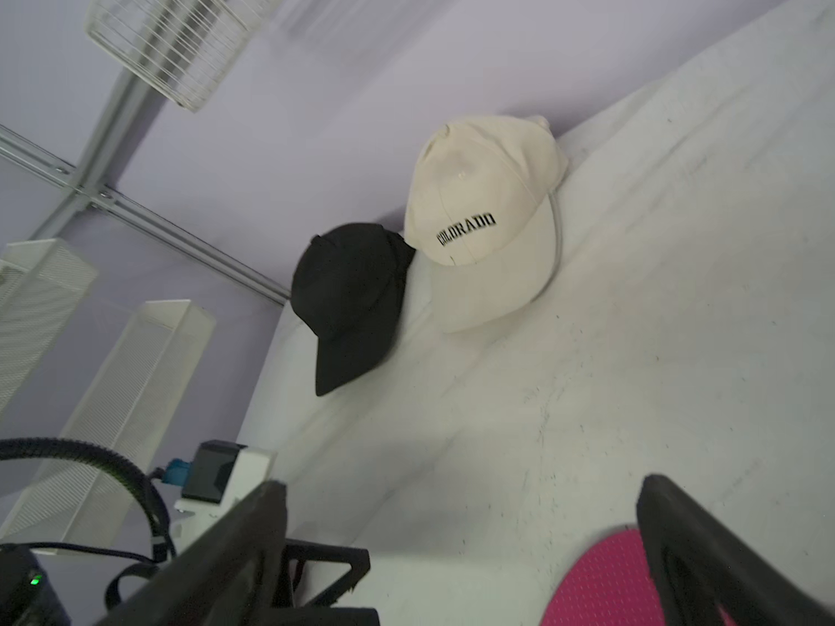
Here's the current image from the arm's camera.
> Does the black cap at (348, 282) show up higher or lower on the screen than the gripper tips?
Higher.
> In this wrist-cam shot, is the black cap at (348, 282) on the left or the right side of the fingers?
Left.
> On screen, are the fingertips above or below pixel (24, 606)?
Above.
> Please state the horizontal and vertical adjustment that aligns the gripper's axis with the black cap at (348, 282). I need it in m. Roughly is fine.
0.15 m to the left, 0.14 m down.
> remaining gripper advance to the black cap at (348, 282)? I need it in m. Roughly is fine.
Approx. 0.40 m.
